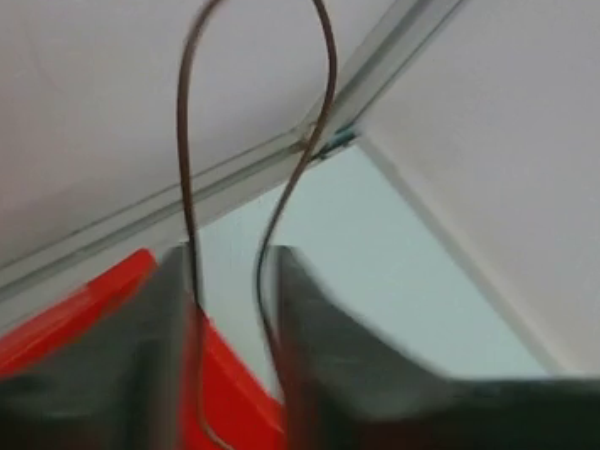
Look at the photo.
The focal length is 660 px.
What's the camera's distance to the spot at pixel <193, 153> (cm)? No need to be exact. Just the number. 42
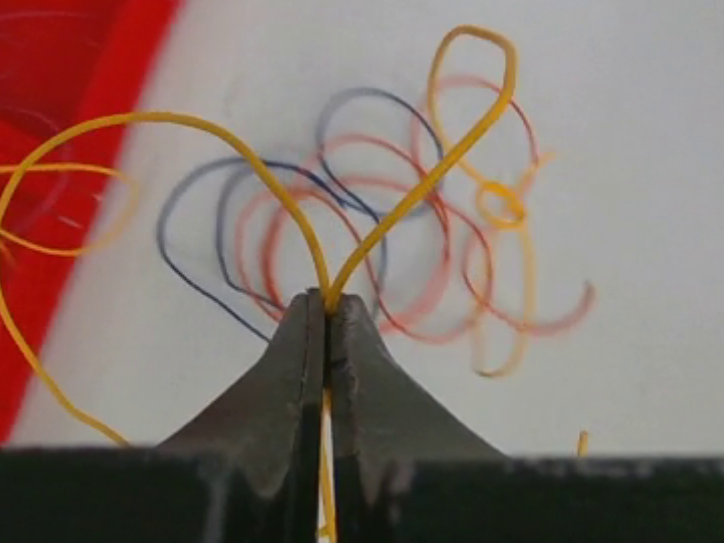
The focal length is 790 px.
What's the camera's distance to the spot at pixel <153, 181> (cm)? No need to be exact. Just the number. 40
